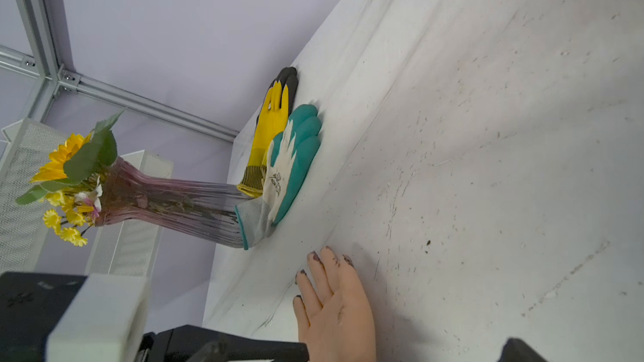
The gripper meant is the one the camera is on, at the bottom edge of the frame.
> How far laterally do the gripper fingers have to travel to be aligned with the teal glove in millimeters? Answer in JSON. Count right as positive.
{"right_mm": -93}
